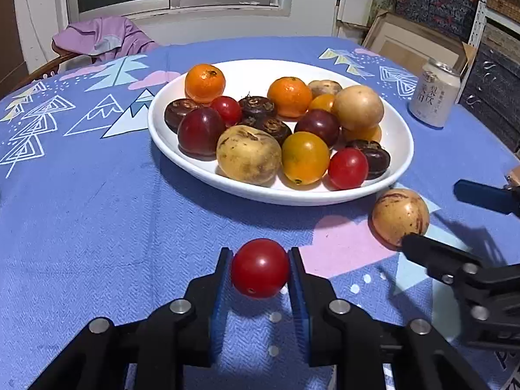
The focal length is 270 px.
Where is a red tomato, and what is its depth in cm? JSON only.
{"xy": [261, 264], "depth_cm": 10.7}
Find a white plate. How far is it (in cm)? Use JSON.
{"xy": [252, 77], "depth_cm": 32.4}
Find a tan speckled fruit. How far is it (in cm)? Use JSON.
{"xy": [399, 212], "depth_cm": 16.3}
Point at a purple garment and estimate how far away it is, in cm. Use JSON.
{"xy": [104, 38], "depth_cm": 74.5}
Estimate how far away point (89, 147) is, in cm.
23.8
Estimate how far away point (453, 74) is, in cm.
26.8
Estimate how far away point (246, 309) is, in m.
0.143
